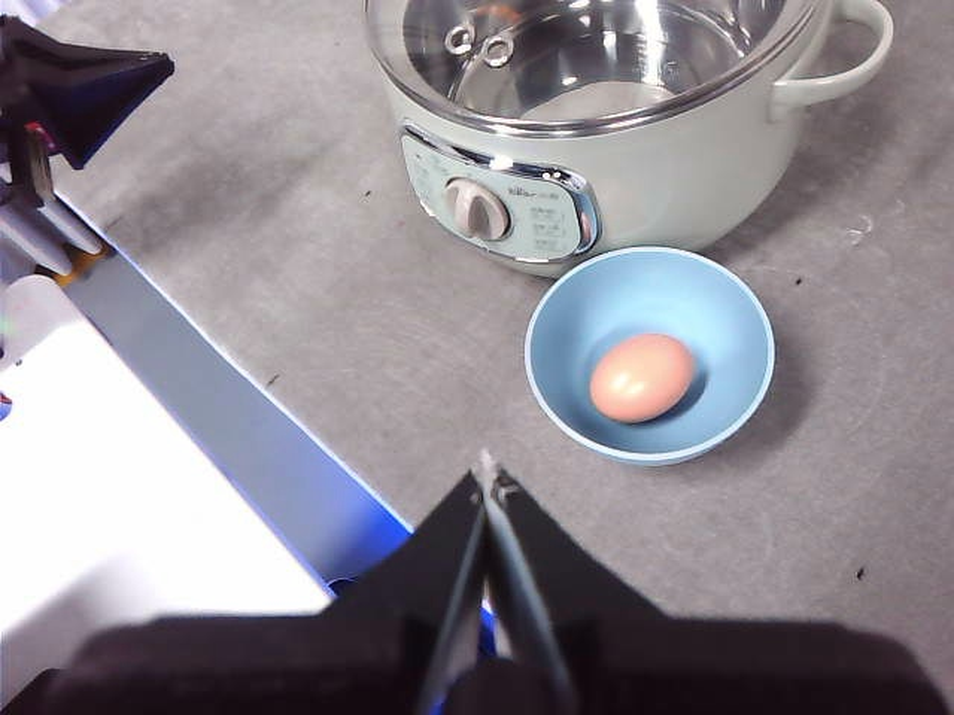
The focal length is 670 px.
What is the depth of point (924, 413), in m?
0.34
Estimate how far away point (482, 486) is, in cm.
12.0
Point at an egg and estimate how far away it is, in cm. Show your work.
Position in the image: (641, 377)
Edge pixels: (592, 402), (691, 353)
Apparent size = √((691 - 592)² + (402 - 353)²) = 110 px
Real size ≈ 5.7 cm
Depth = focal length · real size / apparent size = 670 · 5.7 / 110 = 34.7 cm
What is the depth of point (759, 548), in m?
0.33
